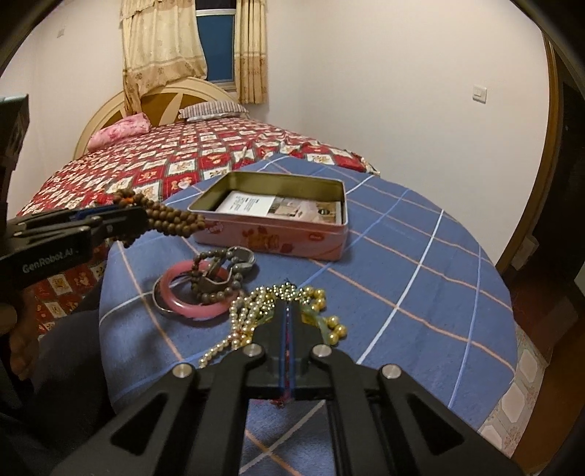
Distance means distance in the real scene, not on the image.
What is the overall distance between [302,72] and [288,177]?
2.50 meters

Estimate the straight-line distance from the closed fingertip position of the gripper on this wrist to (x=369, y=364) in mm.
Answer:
95

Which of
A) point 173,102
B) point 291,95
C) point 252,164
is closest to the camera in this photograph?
point 252,164

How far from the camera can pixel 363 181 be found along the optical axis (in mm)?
460

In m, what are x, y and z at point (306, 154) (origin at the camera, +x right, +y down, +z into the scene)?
(0.060, -0.278, 0.613)

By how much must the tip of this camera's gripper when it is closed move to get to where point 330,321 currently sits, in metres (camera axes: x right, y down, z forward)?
(0.038, 0.027, 0.059)

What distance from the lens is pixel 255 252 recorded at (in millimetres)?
274

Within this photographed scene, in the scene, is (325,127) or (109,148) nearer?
(109,148)

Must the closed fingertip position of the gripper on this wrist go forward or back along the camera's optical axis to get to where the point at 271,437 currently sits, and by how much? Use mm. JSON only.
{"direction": "back", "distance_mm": 21}

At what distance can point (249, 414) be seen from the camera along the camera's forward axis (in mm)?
121

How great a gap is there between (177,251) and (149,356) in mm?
149

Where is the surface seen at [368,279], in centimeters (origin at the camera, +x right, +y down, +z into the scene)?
(9.4, 3.3, 24.0)

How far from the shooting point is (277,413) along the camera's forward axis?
0.404 feet

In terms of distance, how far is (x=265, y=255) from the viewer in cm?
26.8

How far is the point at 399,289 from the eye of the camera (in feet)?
0.74

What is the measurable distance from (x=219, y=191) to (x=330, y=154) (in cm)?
43.3

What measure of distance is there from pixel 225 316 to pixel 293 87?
2739mm

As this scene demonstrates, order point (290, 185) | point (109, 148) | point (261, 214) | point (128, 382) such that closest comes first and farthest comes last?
point (128, 382), point (261, 214), point (290, 185), point (109, 148)

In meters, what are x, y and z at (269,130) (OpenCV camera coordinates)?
(-0.085, -0.614, 1.038)

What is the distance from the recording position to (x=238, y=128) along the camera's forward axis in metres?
1.12

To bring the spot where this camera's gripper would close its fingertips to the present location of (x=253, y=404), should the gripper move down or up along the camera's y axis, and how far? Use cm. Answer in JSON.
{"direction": "down", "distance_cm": 7.0}

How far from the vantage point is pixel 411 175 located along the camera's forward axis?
1.32 m

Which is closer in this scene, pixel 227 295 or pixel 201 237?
pixel 227 295

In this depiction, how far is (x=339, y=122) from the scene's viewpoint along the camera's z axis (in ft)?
5.87

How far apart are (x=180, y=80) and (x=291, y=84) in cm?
125.9

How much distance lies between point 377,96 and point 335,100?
20.90 inches

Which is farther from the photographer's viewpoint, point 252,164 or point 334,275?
point 252,164
